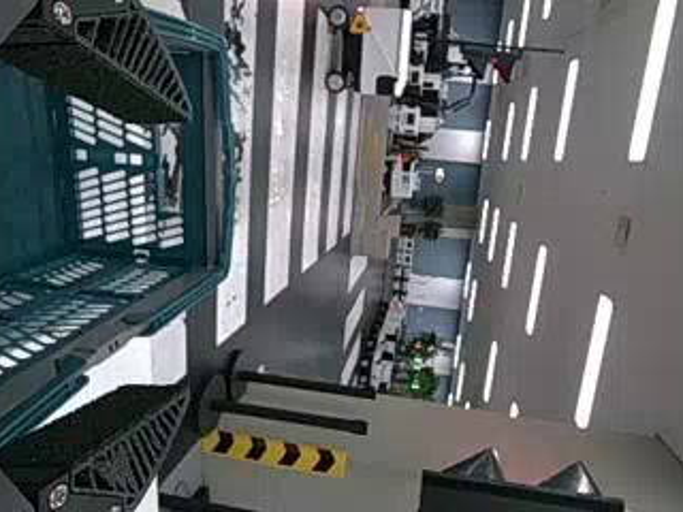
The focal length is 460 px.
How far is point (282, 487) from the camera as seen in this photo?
8.284 feet

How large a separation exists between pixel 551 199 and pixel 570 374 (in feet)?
8.160

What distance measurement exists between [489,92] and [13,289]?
1332.1cm

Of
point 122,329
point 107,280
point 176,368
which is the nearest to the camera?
point 122,329

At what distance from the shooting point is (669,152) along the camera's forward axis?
309.2 centimetres

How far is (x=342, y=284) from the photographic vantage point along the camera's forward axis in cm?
643.5

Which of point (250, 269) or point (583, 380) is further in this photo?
point (583, 380)

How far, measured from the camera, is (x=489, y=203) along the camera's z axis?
11881 mm

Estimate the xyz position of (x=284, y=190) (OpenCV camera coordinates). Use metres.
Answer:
(-0.409, -0.479, 3.422)

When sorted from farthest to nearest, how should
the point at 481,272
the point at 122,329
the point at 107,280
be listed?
1. the point at 481,272
2. the point at 107,280
3. the point at 122,329

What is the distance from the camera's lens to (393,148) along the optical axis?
369.03 inches

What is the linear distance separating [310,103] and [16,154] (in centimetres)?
363.5

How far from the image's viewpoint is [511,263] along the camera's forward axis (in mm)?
8005

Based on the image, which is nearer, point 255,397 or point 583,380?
point 255,397

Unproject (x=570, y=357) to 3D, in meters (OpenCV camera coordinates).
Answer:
(2.316, 1.024, 4.549)

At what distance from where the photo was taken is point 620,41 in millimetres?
4257

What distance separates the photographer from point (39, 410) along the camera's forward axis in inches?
8.96

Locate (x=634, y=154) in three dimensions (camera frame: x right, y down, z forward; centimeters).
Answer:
(235.9, -81.7, 358.2)

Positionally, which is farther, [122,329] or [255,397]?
[255,397]

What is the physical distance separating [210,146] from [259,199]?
103.69 inches

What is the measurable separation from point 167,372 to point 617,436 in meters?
2.678

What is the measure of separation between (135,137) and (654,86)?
162.26 inches

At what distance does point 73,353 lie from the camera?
0.264 meters
